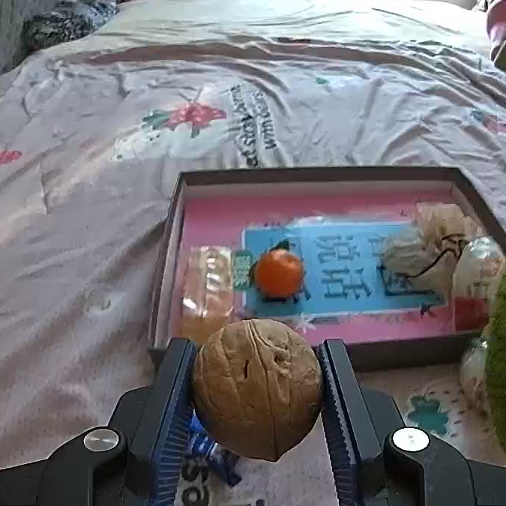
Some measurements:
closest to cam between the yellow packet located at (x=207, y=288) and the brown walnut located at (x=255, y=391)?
the brown walnut
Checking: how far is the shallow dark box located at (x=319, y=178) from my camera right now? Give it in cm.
48.0 cm
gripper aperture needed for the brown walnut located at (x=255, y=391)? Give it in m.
0.032 m
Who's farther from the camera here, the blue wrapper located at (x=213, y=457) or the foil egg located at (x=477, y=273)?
the foil egg
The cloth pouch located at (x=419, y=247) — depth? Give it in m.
0.377 m
